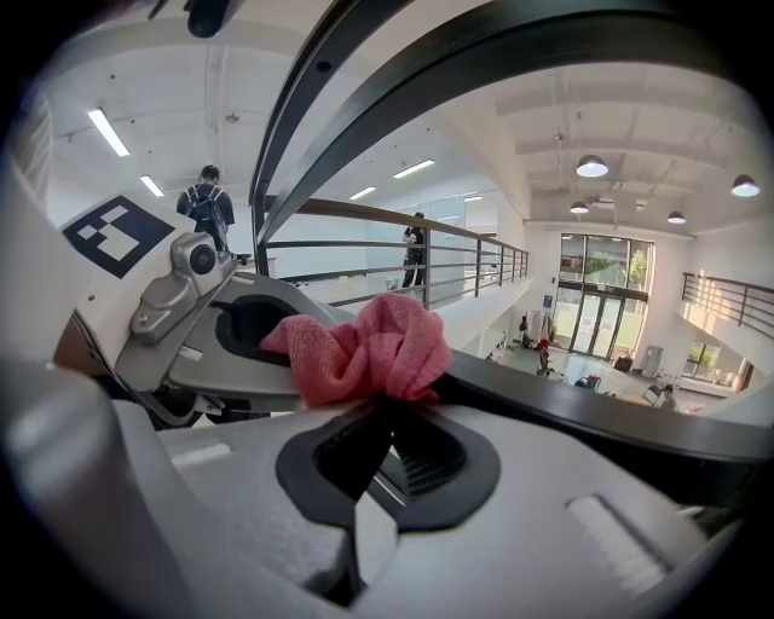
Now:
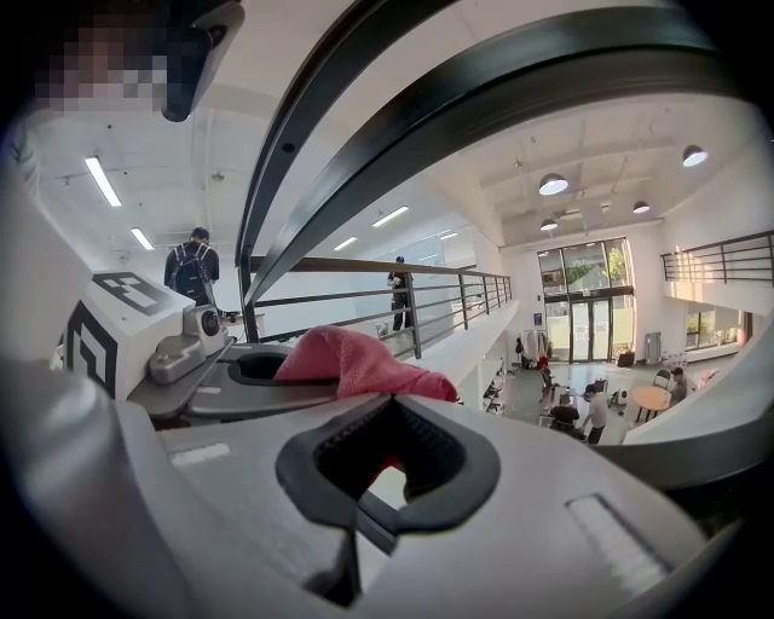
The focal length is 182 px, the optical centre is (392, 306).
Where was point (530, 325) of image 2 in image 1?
[538, 306]
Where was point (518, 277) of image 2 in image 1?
[537, 255]
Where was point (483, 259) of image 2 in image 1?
[505, 229]
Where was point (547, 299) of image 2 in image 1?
[561, 283]
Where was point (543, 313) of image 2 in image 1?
[554, 297]
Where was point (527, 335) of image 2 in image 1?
[534, 315]
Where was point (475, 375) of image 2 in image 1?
[477, 343]
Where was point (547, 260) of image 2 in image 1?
[569, 244]
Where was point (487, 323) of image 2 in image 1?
[497, 295]
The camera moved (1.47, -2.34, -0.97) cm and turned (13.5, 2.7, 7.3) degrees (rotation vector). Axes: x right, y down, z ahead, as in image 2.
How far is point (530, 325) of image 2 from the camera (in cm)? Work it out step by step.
In image 1: (538, 306)
Lens distortion: too large to triangulate
Depth ≈ 558.7 cm
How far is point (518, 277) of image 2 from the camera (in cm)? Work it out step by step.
In image 1: (537, 255)
Lens distortion: too large to triangulate
Depth ≈ 574.5 cm
